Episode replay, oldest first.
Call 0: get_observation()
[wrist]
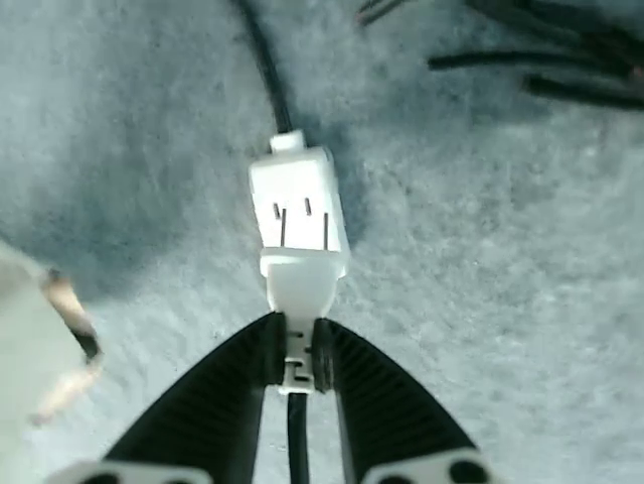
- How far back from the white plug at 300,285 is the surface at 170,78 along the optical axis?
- about 0.035 meters
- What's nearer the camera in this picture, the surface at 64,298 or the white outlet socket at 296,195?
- the white outlet socket at 296,195
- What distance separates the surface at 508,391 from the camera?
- about 0.216 meters
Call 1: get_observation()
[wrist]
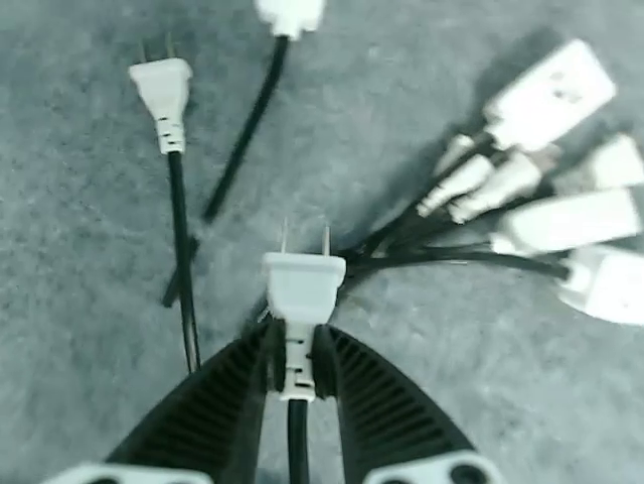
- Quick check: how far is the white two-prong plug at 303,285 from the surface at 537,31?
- about 0.173 meters
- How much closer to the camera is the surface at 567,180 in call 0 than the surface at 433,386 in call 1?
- 0.045 meters
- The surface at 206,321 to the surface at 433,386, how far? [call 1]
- about 0.110 meters
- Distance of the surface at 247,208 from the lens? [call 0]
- about 0.186 meters
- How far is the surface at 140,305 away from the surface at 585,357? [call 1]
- about 0.210 meters
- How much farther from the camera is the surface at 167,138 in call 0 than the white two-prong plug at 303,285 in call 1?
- 0.046 meters
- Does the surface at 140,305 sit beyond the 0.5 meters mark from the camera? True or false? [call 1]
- false
